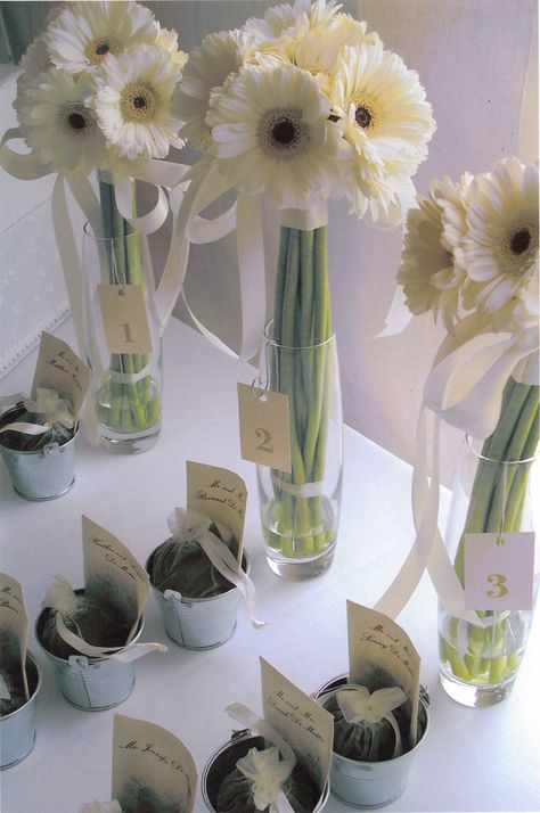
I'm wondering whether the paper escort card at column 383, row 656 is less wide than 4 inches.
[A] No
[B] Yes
B

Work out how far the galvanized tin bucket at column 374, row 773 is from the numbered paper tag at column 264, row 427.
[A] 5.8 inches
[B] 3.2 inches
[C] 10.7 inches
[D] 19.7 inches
C

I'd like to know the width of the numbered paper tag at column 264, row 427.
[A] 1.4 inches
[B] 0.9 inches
A

